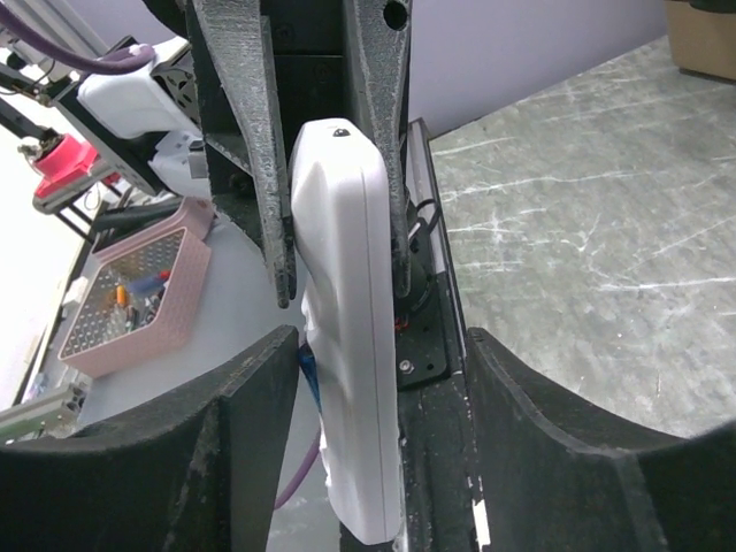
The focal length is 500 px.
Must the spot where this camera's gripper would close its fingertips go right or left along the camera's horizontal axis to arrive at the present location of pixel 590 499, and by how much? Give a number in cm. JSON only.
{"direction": "right", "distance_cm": 1.9}

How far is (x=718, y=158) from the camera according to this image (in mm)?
419

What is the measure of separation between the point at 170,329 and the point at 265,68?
1.776 feet

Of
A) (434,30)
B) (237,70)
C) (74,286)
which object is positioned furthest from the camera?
(74,286)

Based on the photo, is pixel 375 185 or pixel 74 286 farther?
pixel 74 286

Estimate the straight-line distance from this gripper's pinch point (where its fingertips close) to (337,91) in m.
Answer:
0.087

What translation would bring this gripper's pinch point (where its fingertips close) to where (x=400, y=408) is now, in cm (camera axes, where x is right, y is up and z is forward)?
(2.5, -9.8, 28.5)

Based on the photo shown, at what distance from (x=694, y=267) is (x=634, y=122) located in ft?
0.636

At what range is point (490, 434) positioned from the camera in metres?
0.107

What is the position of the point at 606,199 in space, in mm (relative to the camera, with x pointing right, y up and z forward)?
(224, 72, 452)

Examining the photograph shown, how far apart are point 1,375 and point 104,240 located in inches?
86.87

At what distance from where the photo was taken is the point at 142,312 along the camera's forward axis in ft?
2.370

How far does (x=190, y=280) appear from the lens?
672mm

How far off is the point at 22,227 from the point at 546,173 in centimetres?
306.2

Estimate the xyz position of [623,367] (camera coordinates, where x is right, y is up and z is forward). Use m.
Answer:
(0.188, -0.067, 0.354)

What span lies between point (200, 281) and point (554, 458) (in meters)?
0.675

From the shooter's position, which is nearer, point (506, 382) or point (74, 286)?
point (506, 382)

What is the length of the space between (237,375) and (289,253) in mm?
31

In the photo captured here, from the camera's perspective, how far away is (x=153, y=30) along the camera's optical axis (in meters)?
0.617

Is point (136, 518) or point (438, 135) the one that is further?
point (438, 135)

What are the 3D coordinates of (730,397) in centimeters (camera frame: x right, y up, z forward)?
(23.7, -7.9, 30.8)

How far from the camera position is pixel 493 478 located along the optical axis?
104 mm

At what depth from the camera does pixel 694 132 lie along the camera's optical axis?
44.8 centimetres

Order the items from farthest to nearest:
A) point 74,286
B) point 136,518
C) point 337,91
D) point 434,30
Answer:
1. point 74,286
2. point 434,30
3. point 337,91
4. point 136,518

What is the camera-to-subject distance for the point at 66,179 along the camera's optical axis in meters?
1.214

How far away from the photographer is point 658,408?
0.326m

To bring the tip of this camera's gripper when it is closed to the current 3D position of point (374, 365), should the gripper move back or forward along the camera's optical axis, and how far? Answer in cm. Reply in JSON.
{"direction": "back", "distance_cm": 2.1}
